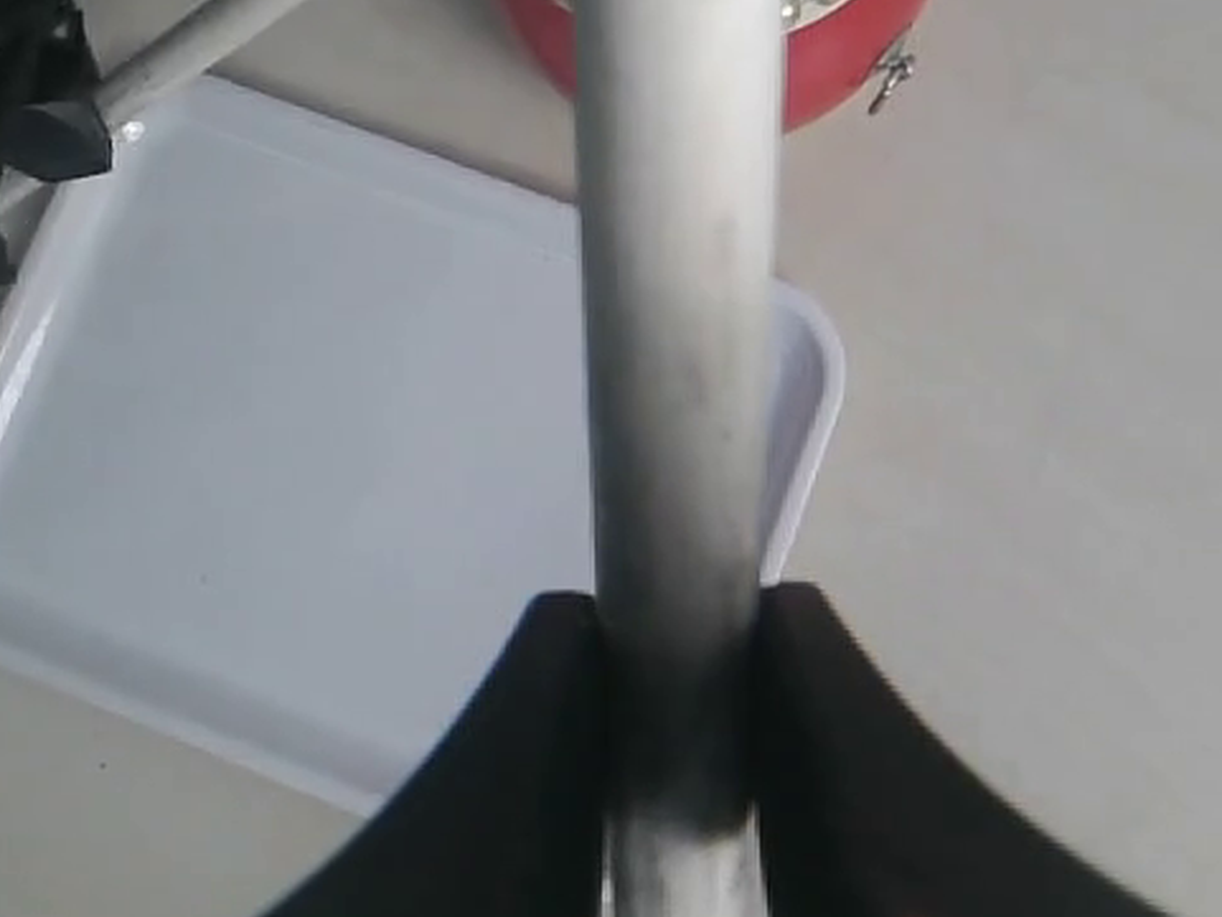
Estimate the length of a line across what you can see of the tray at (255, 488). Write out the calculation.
True span: about 20.0 cm
Edge pixels: (172, 733), (416, 149)
Span in pixels = sqrt((416 - 172)^2 + (733 - 149)^2) = 633 px
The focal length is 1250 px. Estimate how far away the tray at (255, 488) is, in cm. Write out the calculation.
Depth = focal length * true span / span in pixels = 1250 * 20.0 / 633 = 39.5 cm
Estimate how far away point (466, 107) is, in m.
0.423
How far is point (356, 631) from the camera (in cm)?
39.5
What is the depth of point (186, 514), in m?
0.404
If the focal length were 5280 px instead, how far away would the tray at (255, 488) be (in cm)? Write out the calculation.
Depth = focal length * true span / span in pixels = 5280 * 20.0 / 633 = 166.8 cm
